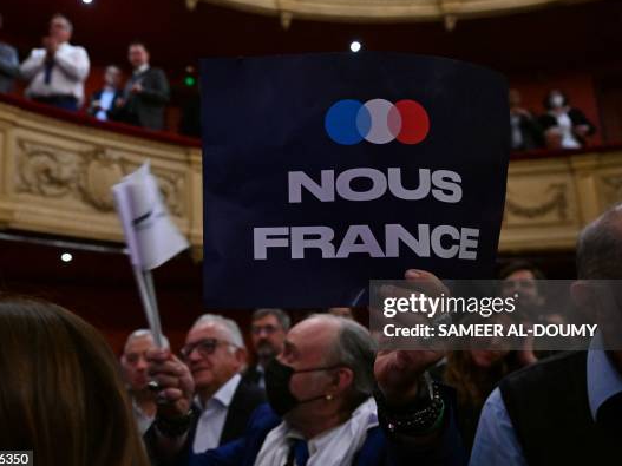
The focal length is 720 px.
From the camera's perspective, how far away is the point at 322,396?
7.23 ft

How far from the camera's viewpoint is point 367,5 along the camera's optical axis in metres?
10.0

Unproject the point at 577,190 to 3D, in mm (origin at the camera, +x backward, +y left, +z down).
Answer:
(-8648, -3194, -509)

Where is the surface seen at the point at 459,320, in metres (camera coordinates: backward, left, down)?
(-1.30, -0.27, 0.16)

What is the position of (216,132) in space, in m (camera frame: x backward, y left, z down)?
(-1.52, 0.20, -0.21)

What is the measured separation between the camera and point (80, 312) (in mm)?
7757

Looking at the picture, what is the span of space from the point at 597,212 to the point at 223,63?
7.91 metres

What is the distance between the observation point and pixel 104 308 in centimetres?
832

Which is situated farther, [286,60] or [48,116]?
[48,116]

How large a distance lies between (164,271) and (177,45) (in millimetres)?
3596

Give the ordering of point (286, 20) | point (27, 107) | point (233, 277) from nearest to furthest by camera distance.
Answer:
1. point (233, 277)
2. point (27, 107)
3. point (286, 20)

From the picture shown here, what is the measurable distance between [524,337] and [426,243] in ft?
0.89

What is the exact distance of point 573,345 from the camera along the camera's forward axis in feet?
4.27

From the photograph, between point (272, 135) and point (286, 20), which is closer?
point (272, 135)

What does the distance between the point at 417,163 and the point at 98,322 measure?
7.38 m

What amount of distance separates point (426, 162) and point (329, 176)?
0.66 feet

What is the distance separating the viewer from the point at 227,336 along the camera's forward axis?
365 centimetres

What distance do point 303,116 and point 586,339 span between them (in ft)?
2.33

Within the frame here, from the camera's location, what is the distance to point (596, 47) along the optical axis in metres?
10.7

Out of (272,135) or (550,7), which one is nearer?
(272,135)

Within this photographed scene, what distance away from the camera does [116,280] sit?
8.29m

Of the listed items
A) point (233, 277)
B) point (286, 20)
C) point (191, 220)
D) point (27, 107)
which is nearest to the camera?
point (233, 277)

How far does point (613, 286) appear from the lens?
1369 millimetres
